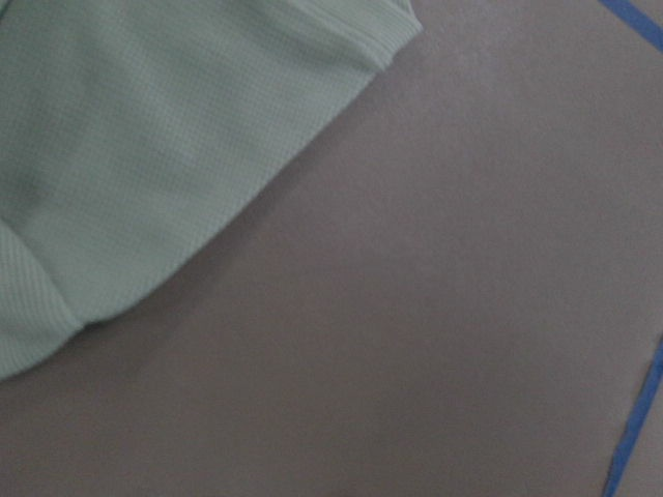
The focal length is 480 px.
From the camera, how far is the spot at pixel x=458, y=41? 20.3 cm
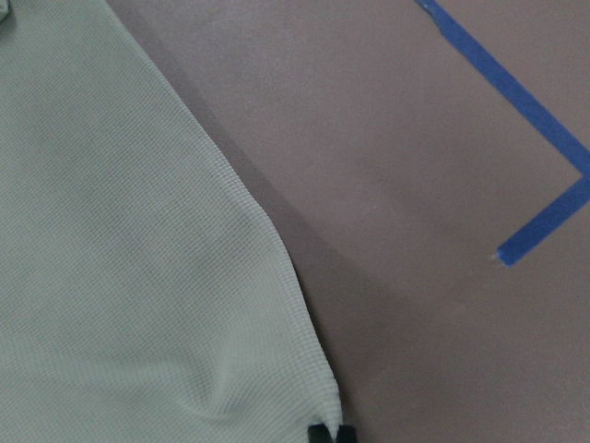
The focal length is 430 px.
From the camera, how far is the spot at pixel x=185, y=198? 21.6 cm
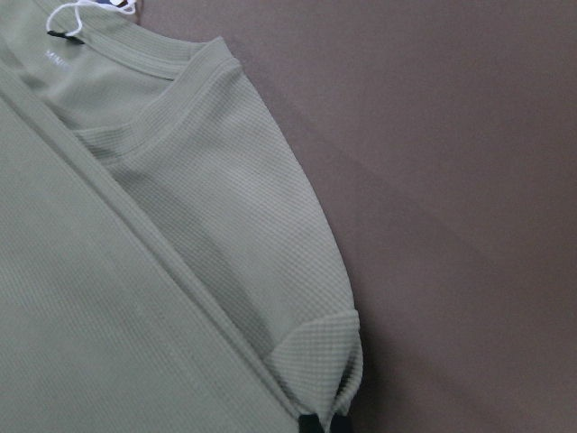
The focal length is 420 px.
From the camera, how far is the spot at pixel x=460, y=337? 19.0 cm
